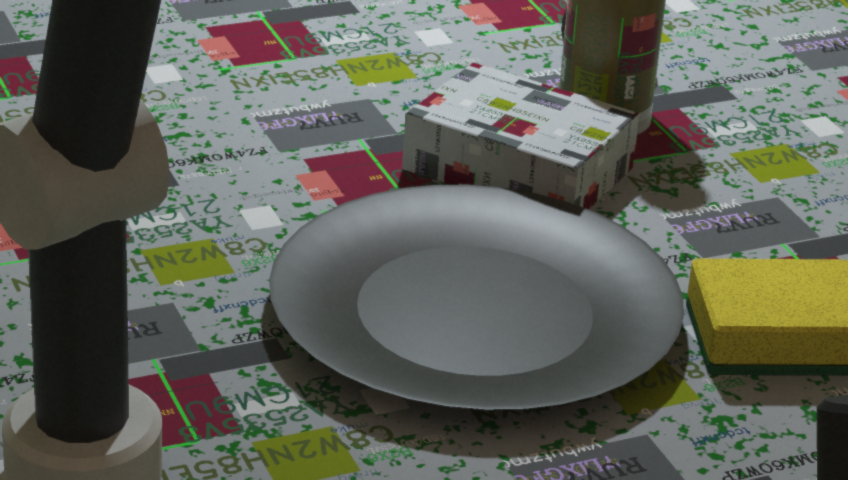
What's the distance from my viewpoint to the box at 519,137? 49.1 inches
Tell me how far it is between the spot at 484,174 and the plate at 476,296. 4.5 inches
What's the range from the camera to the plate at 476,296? 45.8 inches
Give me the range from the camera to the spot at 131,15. 33.6 inches
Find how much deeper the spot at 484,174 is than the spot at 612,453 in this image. 7.7 inches
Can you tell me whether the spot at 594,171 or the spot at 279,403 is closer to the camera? The spot at 279,403
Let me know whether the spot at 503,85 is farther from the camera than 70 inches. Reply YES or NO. NO
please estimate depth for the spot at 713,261 45.7 inches
